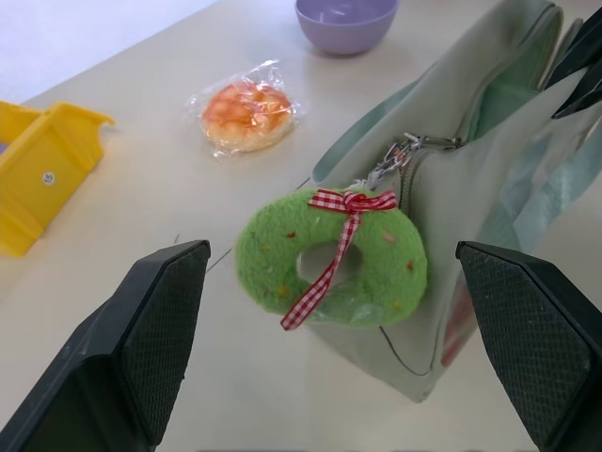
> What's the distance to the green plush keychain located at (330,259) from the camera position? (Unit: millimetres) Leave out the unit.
141
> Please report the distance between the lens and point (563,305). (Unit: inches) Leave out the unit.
2.5
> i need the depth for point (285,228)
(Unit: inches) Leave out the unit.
5.2
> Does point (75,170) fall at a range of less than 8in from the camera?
no
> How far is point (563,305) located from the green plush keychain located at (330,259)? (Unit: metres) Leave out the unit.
0.084
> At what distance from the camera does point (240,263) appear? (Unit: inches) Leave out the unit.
5.4
